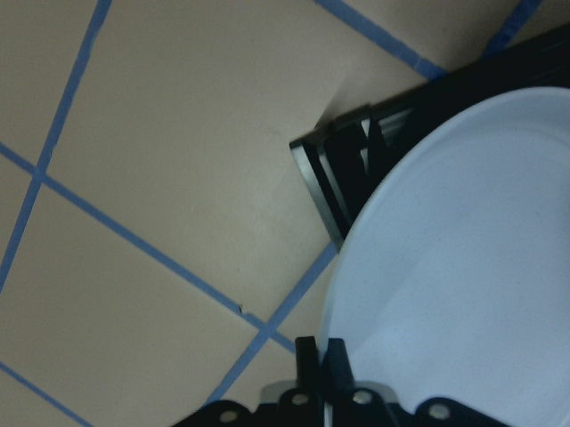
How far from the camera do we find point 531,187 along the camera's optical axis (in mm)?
198

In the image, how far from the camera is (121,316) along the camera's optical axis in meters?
0.374

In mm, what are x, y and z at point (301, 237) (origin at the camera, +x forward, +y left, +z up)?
(311, -11, -17)

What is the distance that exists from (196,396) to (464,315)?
0.277 metres

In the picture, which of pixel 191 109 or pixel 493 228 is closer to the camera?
pixel 493 228

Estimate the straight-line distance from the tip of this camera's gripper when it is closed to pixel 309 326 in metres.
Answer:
0.176

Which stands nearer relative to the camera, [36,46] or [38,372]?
[36,46]

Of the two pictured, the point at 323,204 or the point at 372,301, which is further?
the point at 323,204

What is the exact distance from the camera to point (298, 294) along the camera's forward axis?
1.069 ft

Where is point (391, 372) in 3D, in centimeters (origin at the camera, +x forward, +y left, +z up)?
(20.2, -5.1, -7.7)

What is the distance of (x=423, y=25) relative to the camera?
25.0 centimetres

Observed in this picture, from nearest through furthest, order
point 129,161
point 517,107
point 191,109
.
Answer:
1. point 517,107
2. point 191,109
3. point 129,161

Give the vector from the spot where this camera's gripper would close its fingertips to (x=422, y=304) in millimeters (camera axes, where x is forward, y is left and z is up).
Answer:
(41, -53, 14)

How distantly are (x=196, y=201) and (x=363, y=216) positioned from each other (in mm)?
180

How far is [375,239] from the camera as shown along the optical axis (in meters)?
0.183

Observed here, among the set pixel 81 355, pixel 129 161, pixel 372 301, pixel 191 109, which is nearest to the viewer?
pixel 372 301

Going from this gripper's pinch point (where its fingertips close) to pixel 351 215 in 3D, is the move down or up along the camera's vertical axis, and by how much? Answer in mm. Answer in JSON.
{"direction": "up", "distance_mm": 57}

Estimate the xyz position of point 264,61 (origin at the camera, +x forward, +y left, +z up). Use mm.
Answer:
(276, 15, 103)

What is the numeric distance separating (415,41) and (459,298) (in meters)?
0.156

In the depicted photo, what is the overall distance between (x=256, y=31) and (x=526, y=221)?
19.7cm

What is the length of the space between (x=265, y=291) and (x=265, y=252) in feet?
0.113

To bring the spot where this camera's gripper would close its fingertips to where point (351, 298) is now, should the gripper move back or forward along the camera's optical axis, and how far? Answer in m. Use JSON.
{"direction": "forward", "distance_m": 0.025}

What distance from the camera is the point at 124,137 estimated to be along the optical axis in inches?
12.47

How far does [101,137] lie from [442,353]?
0.925ft

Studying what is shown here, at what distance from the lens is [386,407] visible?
4.37 inches

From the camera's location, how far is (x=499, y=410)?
0.719ft

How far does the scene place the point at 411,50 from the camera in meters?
0.256
